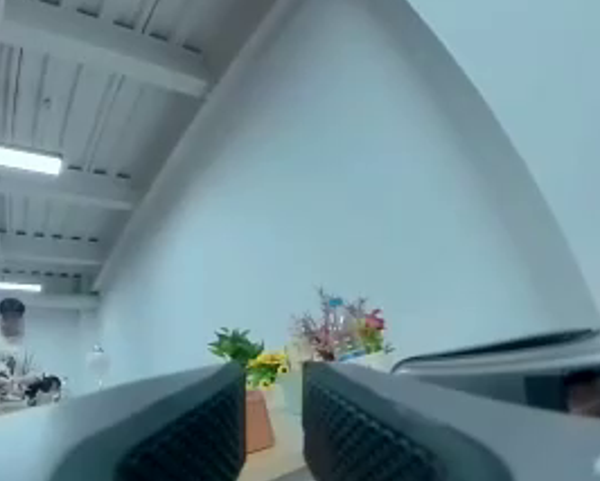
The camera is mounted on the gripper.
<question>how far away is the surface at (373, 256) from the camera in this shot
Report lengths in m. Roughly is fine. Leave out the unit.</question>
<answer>1.3</answer>
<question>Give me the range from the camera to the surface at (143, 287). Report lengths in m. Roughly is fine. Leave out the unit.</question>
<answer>3.3</answer>
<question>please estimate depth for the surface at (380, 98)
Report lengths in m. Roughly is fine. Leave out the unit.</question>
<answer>1.3</answer>
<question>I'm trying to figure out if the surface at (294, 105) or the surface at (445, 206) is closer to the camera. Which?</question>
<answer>surface at (445, 206)</answer>
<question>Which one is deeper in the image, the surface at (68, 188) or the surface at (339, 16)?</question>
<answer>surface at (68, 188)</answer>
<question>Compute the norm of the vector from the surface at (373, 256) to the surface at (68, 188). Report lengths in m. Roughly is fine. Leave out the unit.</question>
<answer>3.1</answer>
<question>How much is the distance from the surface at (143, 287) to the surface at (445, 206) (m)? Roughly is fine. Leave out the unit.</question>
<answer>3.1</answer>
